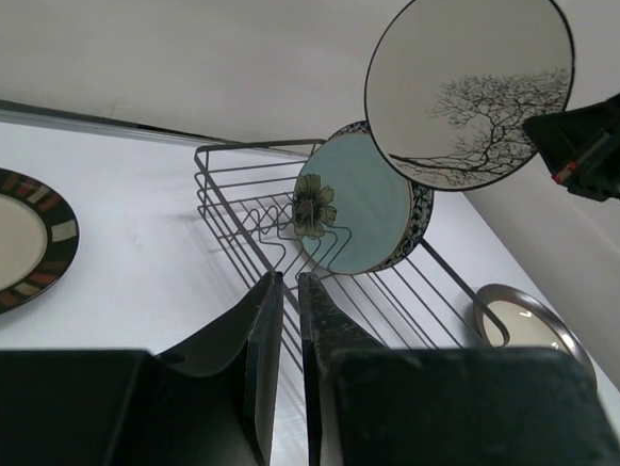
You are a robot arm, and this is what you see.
[INFO] distance camera to the blue floral plate: 529mm
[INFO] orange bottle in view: No
[INFO] pixel of the pale teal plate: 355,199
[INFO] est. distance pixel 437,296 to pixel 511,78: 387mm
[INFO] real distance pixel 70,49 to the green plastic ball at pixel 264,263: Not visible
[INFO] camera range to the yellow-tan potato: Yellow-tan potato not visible
